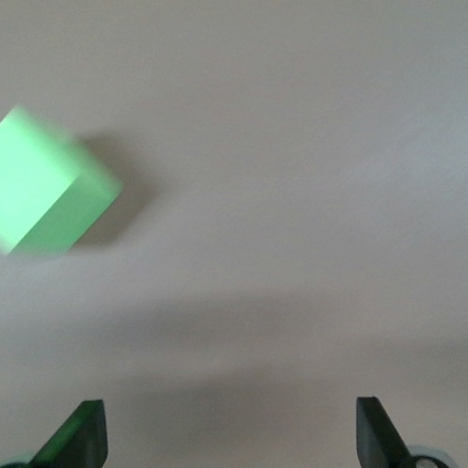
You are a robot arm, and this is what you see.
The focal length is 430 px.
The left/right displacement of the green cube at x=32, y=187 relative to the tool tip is 12 centimeters to the left.
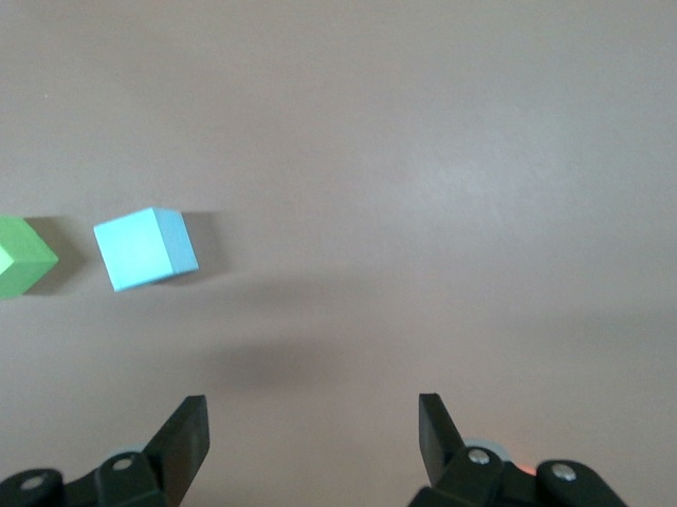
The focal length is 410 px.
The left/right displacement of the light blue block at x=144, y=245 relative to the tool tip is 16 centimeters to the left.
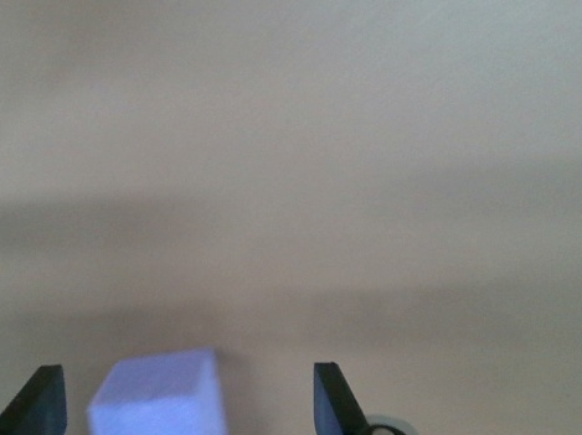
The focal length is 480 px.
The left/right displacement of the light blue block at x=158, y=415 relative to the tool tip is 2 centimeters to the left.
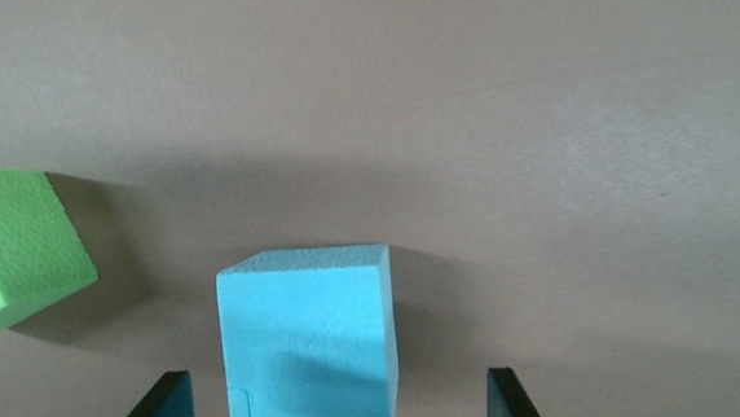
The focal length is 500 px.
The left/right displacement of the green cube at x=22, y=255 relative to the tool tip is 13 centimeters to the left.
